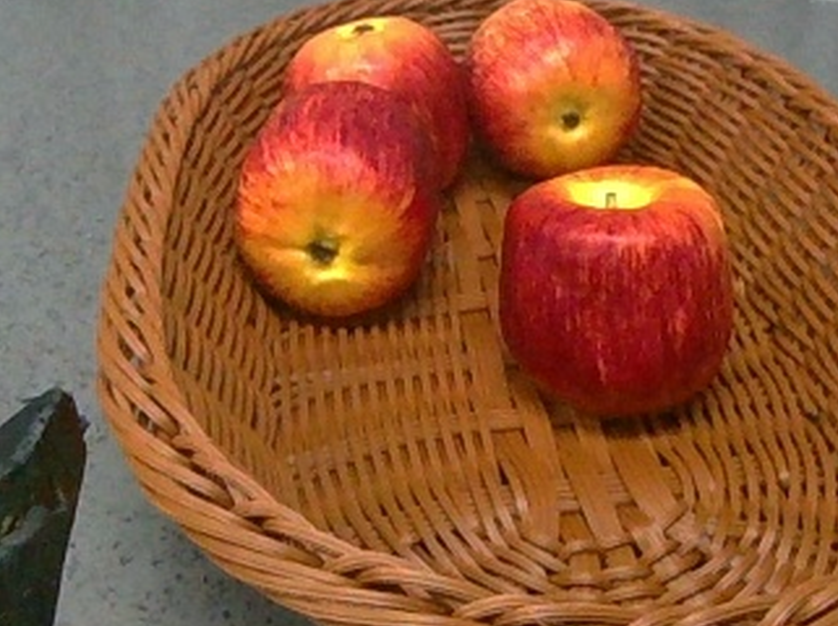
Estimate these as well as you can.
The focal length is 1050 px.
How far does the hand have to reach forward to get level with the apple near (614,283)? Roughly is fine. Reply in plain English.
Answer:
For the fingertips to be even with the apple near (614,283), the arm must advance 0.14 m.
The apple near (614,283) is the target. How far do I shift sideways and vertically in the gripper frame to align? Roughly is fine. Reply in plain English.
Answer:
To line the gripper up with the apple near (614,283) in its own frame, it should move 0.04 m right and 0.09 m down.
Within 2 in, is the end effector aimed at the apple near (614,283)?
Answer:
No.
